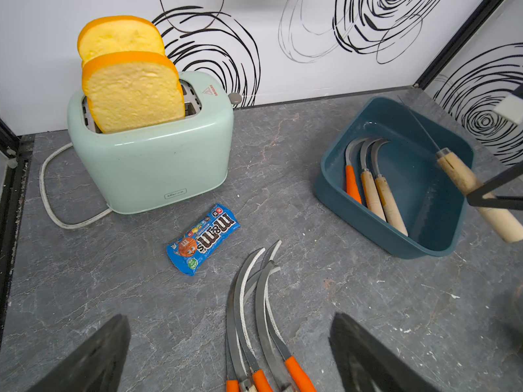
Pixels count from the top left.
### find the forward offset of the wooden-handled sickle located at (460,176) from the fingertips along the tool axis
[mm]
223 mm along the approach axis.

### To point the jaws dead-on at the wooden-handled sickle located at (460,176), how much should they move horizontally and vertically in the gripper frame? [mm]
Shift 324 mm right and 25 mm down.

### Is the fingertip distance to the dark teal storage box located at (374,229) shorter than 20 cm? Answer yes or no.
No

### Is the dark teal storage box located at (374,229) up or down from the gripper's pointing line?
Move down.

